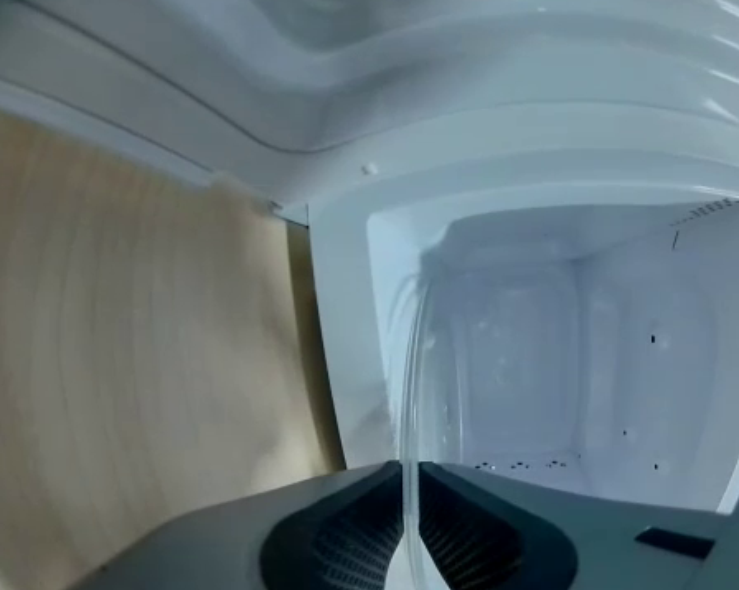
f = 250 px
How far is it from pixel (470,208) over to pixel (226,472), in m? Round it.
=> Approx. 0.14 m.
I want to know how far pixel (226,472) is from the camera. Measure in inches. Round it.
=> Approx. 3 in.
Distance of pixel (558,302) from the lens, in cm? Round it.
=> Approx. 26 cm.
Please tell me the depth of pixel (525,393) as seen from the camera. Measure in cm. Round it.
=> Approx. 28 cm.
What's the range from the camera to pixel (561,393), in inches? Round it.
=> Approx. 10 in.
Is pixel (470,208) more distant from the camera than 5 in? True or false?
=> False.
